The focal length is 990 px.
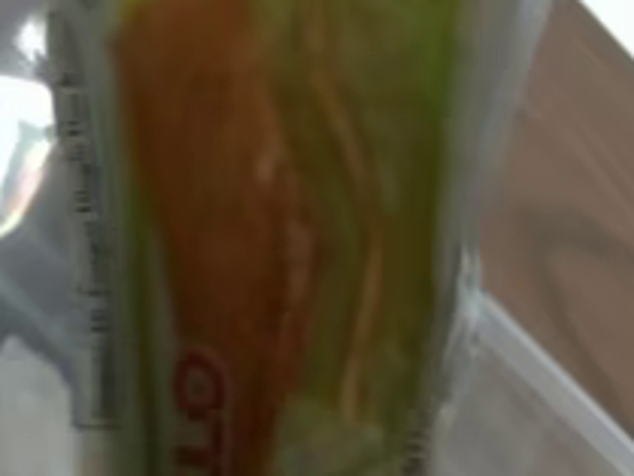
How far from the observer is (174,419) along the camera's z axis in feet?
0.221

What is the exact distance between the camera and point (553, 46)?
13.95 inches

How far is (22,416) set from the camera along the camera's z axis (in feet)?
0.656

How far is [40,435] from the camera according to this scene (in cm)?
20.1

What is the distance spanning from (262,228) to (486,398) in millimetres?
109

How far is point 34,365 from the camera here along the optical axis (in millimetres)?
206

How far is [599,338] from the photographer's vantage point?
12.62 inches

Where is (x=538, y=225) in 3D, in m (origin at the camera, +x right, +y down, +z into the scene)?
(0.068, -0.003, 0.321)

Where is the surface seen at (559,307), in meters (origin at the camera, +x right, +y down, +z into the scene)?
(0.074, 0.022, 0.315)

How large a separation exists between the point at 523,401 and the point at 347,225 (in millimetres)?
106

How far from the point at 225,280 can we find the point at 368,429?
0.014m

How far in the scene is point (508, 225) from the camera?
0.313m

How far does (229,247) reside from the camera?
66 millimetres

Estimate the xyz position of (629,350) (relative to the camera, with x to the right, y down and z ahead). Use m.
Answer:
(0.098, 0.036, 0.327)

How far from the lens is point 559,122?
13.54 inches
